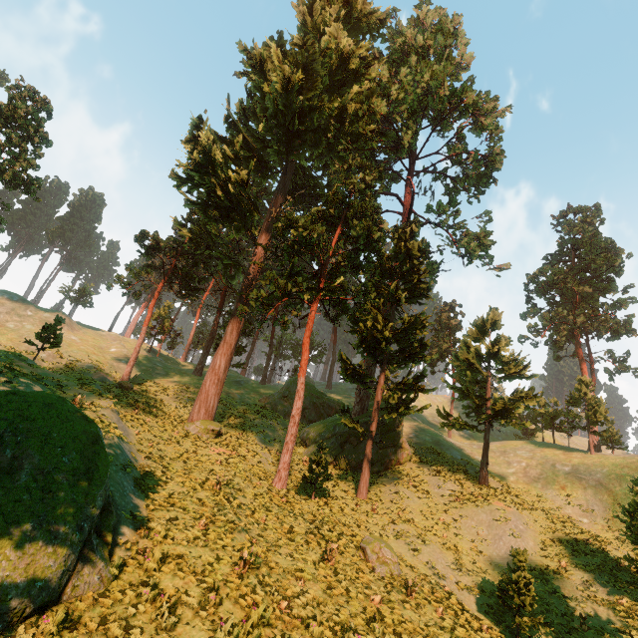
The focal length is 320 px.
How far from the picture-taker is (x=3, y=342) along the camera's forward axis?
95.4 ft

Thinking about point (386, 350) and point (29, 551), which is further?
point (386, 350)

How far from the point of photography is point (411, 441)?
36.6m

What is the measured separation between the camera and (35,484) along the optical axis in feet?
28.4

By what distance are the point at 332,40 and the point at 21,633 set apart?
4169 cm

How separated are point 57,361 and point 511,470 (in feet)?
154

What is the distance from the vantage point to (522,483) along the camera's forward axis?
31.9 meters

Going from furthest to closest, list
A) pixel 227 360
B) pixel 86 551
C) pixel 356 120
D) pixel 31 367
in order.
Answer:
pixel 356 120 > pixel 227 360 > pixel 31 367 > pixel 86 551

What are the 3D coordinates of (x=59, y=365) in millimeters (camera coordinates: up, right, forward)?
(-4214, -23608, 29000)

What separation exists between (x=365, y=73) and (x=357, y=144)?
7.82m

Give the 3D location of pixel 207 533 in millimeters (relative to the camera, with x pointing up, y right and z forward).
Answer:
(-8292, -4290, 12312)

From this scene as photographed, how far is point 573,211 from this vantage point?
57250 mm

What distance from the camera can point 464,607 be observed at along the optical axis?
1447 cm

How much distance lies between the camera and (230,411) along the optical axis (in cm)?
3431

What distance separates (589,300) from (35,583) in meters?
66.0

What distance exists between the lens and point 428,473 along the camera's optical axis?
96.4 feet

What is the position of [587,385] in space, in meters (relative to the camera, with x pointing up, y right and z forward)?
(-7.88, 31.95, 37.94)

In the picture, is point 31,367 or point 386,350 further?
point 386,350

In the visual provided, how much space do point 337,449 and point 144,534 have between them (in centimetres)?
1932

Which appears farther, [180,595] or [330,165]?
[330,165]

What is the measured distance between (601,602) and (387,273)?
77.9 ft

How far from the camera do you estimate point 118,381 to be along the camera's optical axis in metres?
31.0

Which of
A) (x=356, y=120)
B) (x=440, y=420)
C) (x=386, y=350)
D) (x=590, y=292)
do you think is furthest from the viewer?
(x=440, y=420)
